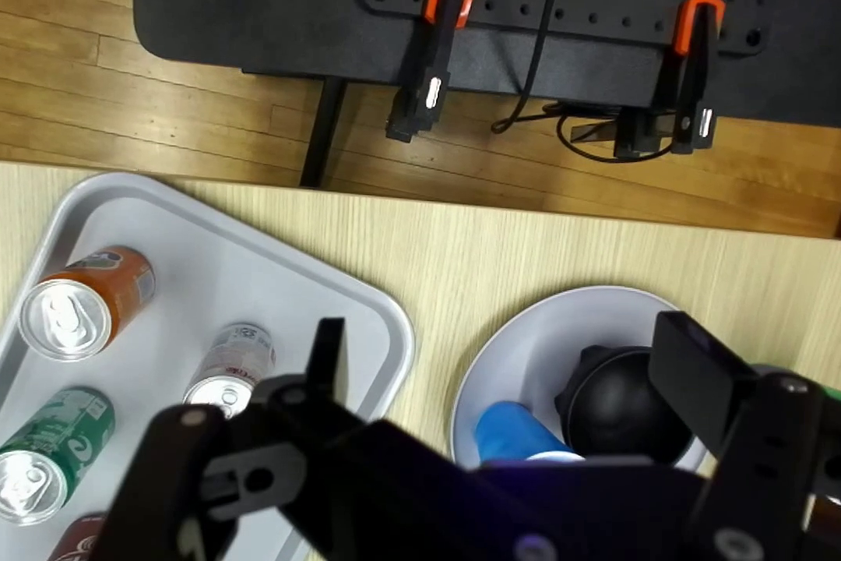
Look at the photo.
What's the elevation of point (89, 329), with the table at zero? Roughly 106 mm
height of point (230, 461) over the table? Roughly 374 mm
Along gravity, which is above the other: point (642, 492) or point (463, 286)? Point (642, 492)
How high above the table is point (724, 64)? Roughly 43 mm
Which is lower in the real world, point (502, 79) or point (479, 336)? Point (479, 336)
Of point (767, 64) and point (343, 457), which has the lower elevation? Point (767, 64)
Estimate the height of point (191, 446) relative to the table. Roughly 377 mm
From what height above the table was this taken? Roughly 470 mm
